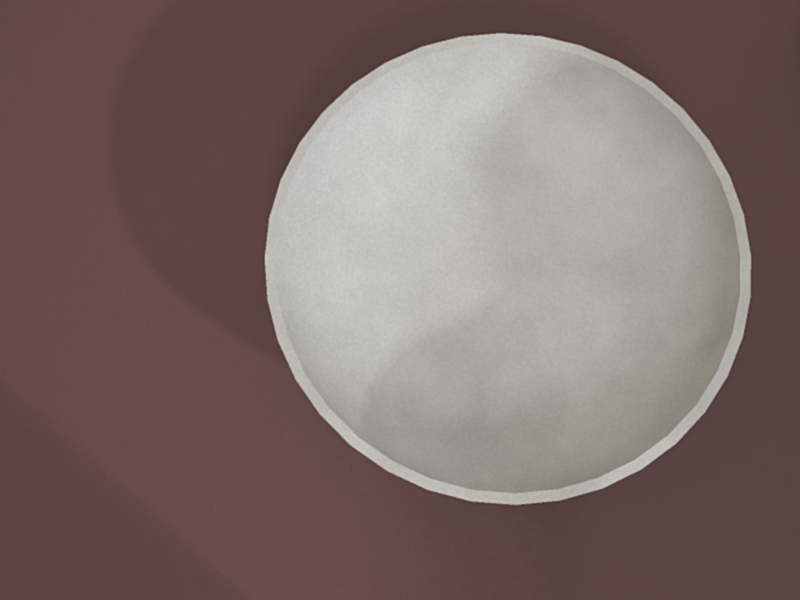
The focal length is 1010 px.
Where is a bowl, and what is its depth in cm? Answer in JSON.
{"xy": [508, 269], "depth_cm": 31.7}
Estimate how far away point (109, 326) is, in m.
0.317
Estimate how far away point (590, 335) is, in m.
0.312
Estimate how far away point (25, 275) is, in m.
0.321
